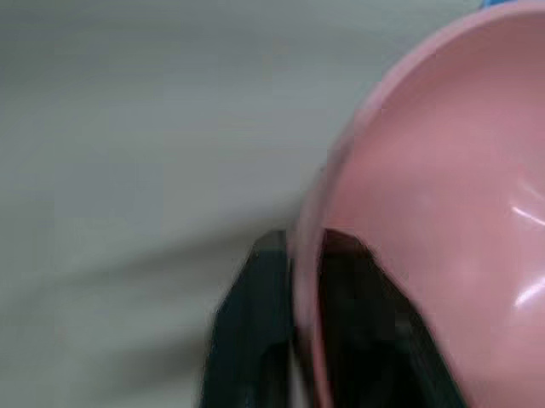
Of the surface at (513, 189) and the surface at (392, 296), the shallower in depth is the surface at (392, 296).
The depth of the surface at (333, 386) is 62 mm.
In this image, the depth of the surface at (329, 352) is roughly 63 mm.
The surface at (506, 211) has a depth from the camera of 128 mm.
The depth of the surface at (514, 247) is 128 mm.
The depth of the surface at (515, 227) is 128 mm.
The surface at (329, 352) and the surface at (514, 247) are 106 mm apart.
